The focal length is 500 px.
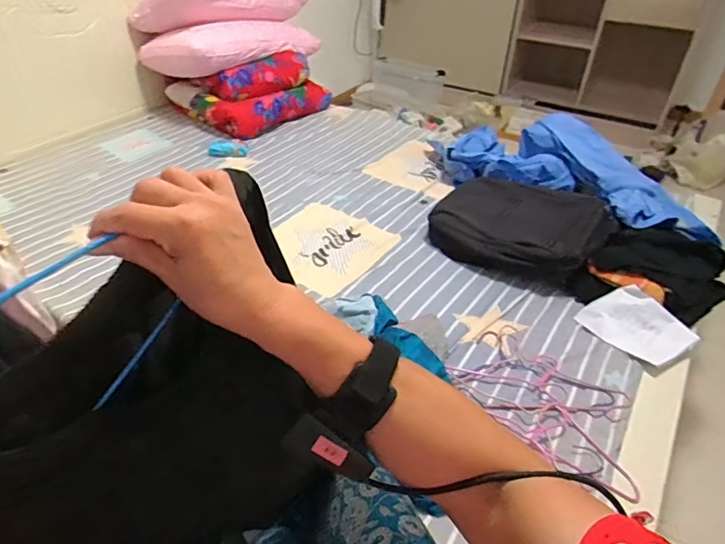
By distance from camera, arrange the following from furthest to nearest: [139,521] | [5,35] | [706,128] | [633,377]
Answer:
1. [706,128]
2. [5,35]
3. [633,377]
4. [139,521]

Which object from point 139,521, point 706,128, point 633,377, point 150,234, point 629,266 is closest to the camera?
point 150,234

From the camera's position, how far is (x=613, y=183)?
1424 millimetres

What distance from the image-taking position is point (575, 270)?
1210 mm

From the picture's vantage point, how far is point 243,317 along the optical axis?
331 millimetres

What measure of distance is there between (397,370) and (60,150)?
197.8 cm

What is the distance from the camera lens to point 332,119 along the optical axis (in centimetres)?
212.6

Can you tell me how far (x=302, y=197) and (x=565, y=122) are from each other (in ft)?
2.785

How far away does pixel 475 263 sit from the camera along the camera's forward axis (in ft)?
4.455

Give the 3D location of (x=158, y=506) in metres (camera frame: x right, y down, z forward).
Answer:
(-0.309, 0.353, 0.742)

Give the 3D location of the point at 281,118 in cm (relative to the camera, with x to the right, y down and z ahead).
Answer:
(-32.6, -61.6, 198.8)

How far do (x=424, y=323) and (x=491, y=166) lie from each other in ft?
2.075

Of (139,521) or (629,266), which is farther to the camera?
(629,266)

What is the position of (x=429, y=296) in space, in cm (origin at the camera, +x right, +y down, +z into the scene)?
(18.6, 6.8, 141.6)

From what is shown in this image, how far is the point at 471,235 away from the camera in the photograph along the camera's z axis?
1321 millimetres

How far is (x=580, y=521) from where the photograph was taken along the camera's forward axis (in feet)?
1.026

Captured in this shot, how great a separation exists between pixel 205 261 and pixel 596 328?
1.059m

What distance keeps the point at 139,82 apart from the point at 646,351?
2.011 meters

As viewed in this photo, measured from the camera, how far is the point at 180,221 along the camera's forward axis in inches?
11.93

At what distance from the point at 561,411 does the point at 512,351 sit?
0.176 metres

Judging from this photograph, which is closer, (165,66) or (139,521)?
(139,521)

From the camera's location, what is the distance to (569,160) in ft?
4.968

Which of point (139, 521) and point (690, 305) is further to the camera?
point (690, 305)
